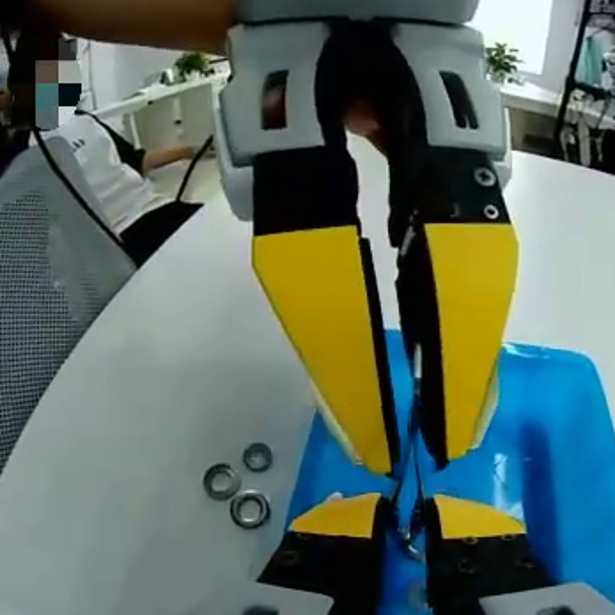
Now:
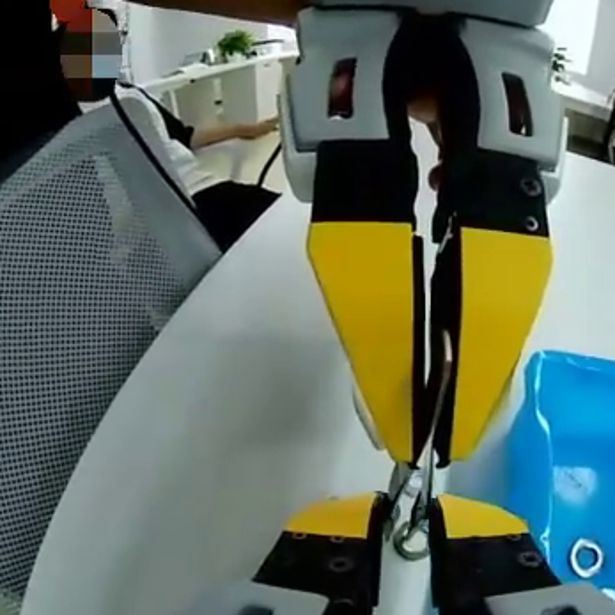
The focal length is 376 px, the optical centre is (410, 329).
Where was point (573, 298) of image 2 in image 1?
hidden
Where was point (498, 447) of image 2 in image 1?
hidden
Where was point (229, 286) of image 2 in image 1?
[137, 297]
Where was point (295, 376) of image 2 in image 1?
[174, 369]
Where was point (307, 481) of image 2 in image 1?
[170, 456]
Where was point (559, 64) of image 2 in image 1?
[511, 65]
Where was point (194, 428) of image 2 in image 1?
[95, 415]
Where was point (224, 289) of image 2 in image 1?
[133, 300]
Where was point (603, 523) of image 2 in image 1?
hidden
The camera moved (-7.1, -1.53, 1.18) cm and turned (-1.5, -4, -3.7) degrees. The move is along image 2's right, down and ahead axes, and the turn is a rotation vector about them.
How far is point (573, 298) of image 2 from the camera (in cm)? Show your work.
In image 1: hidden, so can't triangulate
Estimated depth: about 27.6 cm
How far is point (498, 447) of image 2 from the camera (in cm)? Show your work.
In image 1: hidden, so can't triangulate
Estimated depth: about 18.1 cm
